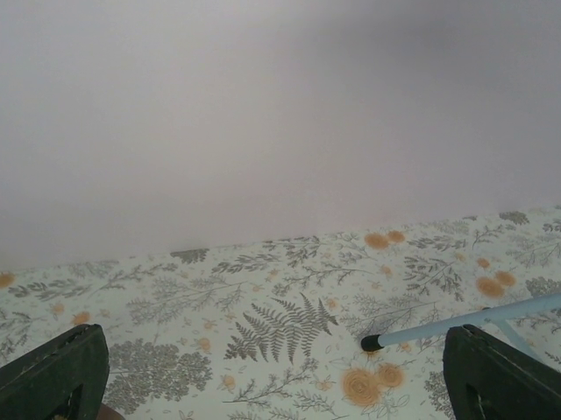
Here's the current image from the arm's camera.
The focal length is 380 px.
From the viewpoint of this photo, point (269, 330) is 0.491 m away.
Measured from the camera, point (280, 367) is 0.452 m away.
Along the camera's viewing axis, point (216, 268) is 0.568 m out.
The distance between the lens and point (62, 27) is 0.371 m.
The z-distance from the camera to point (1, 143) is 0.423 m.
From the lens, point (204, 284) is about 0.542 m away.
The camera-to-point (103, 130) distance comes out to 0.446 m.
